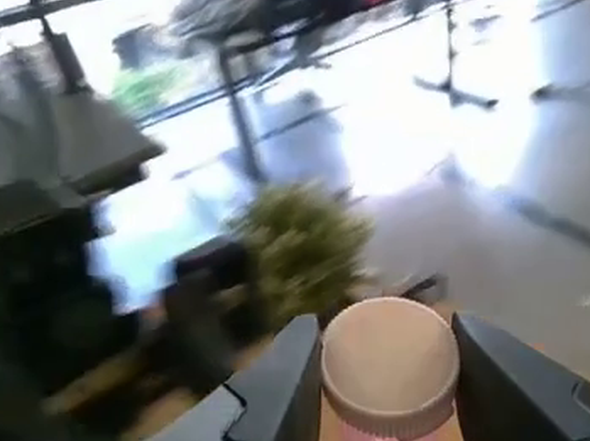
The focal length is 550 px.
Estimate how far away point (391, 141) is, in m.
2.909
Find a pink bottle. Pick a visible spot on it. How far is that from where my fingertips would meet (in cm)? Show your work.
Where the fingertips would meet: pixel (392, 335), depth: about 10.9 cm
Pink bottle: pixel (389, 362), depth: about 9.7 cm
Forward = object depth - fingertip depth = 9.7 - 10.9 = -1.2 cm
Right of the fingertips: about -0.2 cm
Down from the fingertips: about 0.3 cm
Straight-line distance = sqrt(forward^2 + right^2 + down^2) = sqrt((-1.2)^2 + (-0.2)^2 + 0.3^2) = 1.3 cm
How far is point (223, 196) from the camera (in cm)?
268.0
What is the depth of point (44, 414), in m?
0.235
